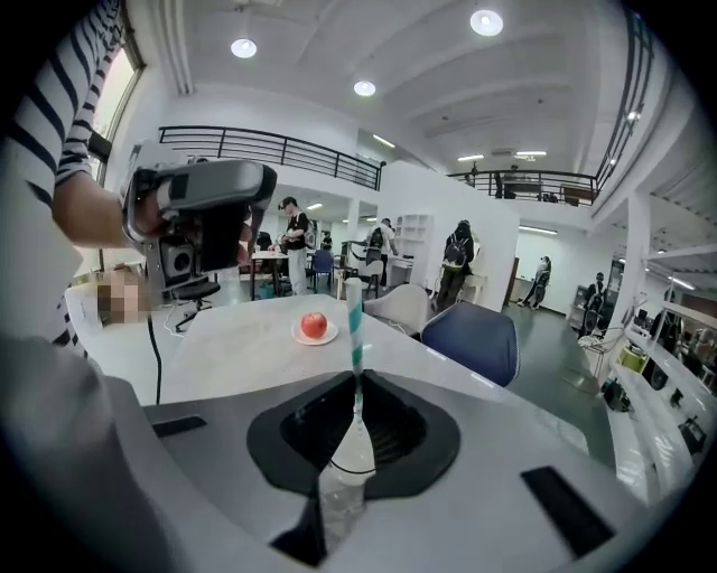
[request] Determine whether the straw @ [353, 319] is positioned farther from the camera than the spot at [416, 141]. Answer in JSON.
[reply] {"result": false}
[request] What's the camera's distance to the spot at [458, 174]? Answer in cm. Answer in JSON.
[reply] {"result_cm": 416.1}
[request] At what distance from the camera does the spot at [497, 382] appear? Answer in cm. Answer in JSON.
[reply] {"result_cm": 48.1}
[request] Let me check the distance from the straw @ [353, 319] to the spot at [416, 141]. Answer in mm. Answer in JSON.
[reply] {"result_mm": 7406}
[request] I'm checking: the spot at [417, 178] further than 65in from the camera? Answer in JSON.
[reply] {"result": true}
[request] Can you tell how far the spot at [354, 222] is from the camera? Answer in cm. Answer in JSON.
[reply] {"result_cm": 477.3}
